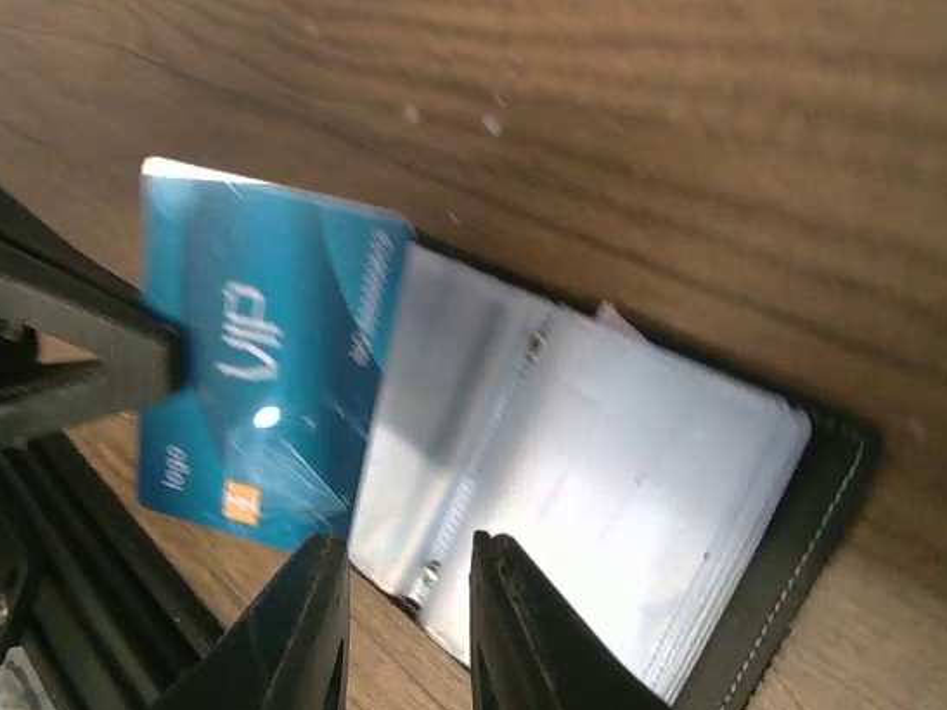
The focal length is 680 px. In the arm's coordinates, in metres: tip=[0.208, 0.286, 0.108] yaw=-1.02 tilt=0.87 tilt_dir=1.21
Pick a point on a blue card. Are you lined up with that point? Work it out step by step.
Blue card: at (276, 277)
Spot straight below the gripper: (613, 535)
Gap right in the image: about -0.039 m
Gap up in the image: about 0.052 m
Image right, in the arm's axes = (cos(yaw), sin(yaw)) = (cos(-1.02), sin(-1.02)) = (0.523, -0.852)
Image up, in the arm's axes = (-sin(yaw), cos(yaw)) = (0.852, 0.523)
Move = gap right * image right + gap up * image up = -0.039 * (0.523, -0.852) + 0.052 * (0.852, 0.523) = (0.024, 0.060) m
New position = tip + move = (0.208, 0.286) + (0.024, 0.060) = (0.232, 0.346) m
Distance to move = sqrt(0.024^2 + 0.060^2) = 0.065 m
Lined up (within 0.02 m)? 0.065 >= 0.02, so no
